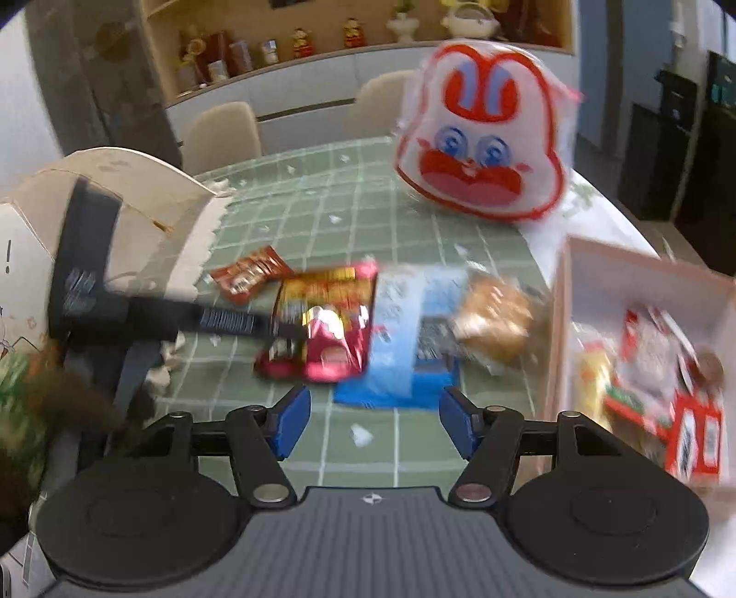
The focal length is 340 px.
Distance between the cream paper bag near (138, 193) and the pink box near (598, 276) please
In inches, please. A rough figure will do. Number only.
25
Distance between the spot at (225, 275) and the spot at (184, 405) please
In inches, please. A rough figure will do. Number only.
6
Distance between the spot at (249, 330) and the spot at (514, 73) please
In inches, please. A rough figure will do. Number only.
13
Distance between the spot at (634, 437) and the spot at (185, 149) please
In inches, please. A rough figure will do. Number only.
54
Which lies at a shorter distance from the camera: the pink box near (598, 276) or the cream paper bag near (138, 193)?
pink box
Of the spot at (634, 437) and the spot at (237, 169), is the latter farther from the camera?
Yes
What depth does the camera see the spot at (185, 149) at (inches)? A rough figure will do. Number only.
40
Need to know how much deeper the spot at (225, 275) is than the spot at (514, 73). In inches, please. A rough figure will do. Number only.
4
